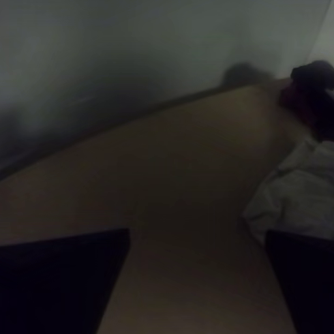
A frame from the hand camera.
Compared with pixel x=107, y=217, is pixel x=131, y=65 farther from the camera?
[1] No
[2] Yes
[2] Yes
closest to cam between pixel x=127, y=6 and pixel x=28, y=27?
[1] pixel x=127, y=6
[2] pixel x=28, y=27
[2] pixel x=28, y=27
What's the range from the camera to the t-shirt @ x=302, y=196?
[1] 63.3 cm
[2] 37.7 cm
[2] 37.7 cm
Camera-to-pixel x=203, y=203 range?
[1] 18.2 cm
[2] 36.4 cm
[2] 36.4 cm
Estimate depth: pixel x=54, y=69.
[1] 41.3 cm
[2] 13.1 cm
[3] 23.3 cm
[1] 41.3 cm
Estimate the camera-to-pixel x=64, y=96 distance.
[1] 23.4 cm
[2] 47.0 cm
[2] 47.0 cm
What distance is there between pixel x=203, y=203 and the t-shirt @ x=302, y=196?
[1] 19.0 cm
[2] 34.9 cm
[1] 19.0 cm
